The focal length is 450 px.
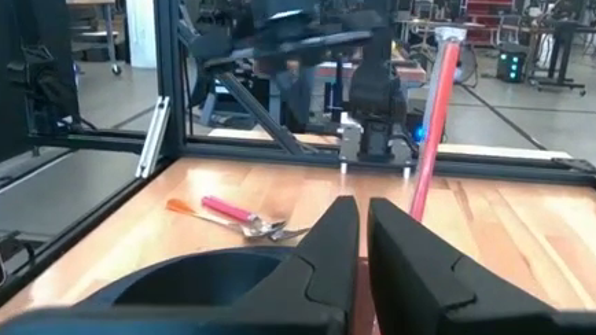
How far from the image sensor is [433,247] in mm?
76

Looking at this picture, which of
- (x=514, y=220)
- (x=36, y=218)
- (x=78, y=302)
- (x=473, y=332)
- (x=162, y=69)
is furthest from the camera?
(x=36, y=218)

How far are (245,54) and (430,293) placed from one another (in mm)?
395

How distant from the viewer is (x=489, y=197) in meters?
0.668

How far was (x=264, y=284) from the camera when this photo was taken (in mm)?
64

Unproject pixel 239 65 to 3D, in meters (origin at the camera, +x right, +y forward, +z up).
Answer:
(-0.059, 0.450, 0.104)

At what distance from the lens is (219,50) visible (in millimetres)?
429

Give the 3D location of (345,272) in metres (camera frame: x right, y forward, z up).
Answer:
(0.007, 0.068, -0.016)

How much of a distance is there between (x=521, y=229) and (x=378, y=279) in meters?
0.559

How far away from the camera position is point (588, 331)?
0.112ft

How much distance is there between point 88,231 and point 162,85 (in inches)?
11.43

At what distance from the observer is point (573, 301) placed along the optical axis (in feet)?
1.440

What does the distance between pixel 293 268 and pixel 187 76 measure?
2.404ft

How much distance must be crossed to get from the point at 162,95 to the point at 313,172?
0.928 feet

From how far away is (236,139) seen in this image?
31.86 inches

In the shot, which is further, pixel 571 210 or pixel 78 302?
pixel 571 210

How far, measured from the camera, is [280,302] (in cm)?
5.9

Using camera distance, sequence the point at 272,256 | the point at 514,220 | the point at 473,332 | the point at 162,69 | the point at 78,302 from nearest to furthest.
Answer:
the point at 473,332
the point at 78,302
the point at 272,256
the point at 514,220
the point at 162,69

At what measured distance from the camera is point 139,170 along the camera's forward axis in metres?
0.689

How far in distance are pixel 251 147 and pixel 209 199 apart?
189 mm

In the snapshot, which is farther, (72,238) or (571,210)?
(571,210)

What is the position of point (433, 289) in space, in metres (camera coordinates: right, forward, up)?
(0.020, 0.064, -0.017)

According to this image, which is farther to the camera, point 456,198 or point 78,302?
point 456,198
